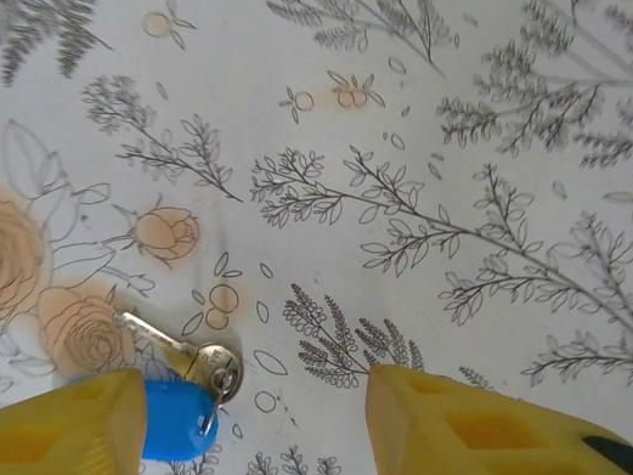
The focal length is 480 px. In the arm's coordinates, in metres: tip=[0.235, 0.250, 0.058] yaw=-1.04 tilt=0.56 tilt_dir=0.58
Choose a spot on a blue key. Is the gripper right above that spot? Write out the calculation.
Blue key: pixel (177, 411)
Where the gripper would land: (260, 349)
Gap right in the image ≈ -0.024 m
Gap up in the image ≈ -0.016 m
Image right, in the arm's axes = (cos(yaw), sin(yaw)) = (cos(-1.04), sin(-1.04)) = (0.506, -0.862)
Image up, in the arm's axes = (-sin(yaw), cos(yaw)) = (0.862, 0.506)
Move = gap right × image right + gap up × image up = -0.024 × (0.506, -0.862) + (-0.016) × (0.862, 0.506) = (-0.026, 0.013) m
New position = tip + move = (0.235, 0.250) + (-0.026, 0.013) = (0.209, 0.263) m
Distance to move = √((-0.026)² + 0.013²) = 0.029 m
Lined up (within 0.02 m)? 0.029 ≥ 0.02, so no
